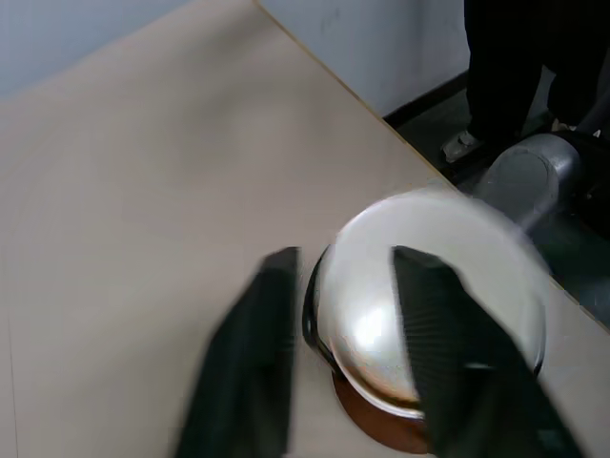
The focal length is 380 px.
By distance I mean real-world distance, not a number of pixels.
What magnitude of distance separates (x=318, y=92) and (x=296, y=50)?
0.072m

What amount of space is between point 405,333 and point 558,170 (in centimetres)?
37.2

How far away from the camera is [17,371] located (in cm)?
30.9

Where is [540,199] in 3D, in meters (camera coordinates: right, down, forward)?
(0.256, -0.033, 0.404)

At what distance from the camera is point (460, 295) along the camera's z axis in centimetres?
7.4

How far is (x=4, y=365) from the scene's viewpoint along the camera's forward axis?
314mm

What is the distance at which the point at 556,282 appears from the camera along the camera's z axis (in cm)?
25.5

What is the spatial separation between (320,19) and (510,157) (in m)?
0.595

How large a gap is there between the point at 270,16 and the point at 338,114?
186 millimetres

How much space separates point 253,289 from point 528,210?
1.428 ft

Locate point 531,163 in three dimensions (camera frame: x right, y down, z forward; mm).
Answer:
(241, -71, 397)

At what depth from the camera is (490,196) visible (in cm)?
47.3

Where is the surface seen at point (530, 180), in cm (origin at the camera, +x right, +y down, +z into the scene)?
(24.7, -5.5, 40.7)

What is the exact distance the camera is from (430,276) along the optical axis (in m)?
0.081

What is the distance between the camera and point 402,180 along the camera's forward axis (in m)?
0.319

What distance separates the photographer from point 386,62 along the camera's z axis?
988 mm

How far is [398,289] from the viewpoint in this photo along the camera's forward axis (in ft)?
0.325
